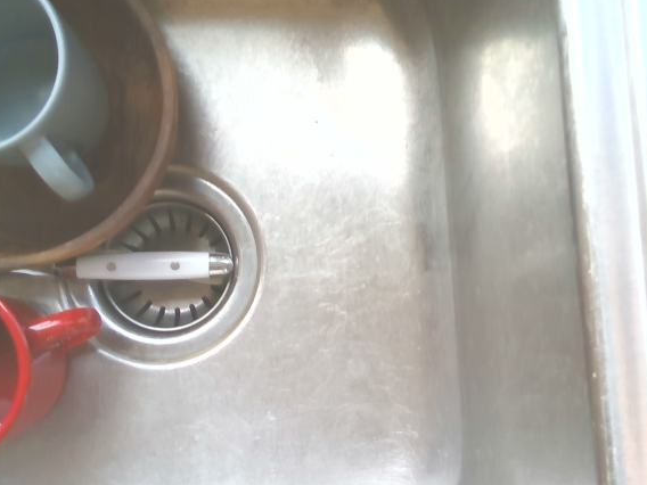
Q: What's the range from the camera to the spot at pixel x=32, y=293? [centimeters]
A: approximately 38.7 cm
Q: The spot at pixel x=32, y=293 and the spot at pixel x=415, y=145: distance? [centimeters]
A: approximately 22.9 cm
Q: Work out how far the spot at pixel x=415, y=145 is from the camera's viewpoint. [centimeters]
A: approximately 39.6 cm
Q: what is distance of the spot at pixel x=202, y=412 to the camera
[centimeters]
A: approximately 38.4 cm
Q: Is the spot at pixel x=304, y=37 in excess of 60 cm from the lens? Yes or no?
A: no
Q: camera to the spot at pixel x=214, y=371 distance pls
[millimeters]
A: approximately 386 mm
